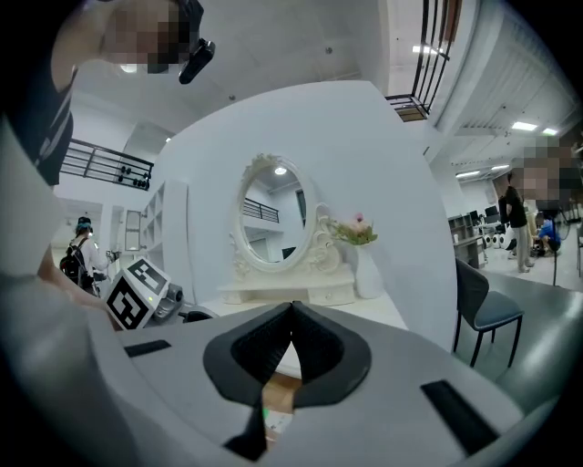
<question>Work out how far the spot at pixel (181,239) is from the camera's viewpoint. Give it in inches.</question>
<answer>About 42.5 in</answer>
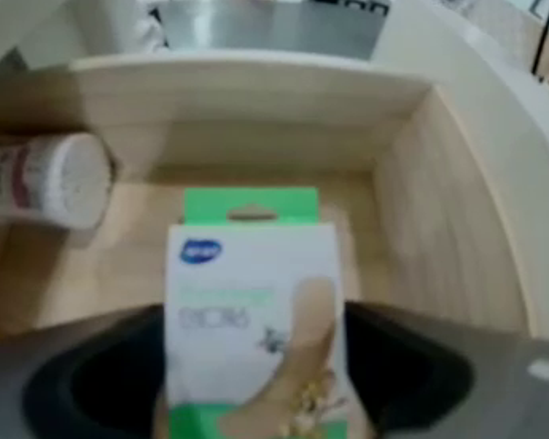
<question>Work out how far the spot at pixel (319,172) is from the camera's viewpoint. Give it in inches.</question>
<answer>About 6.4 in</answer>
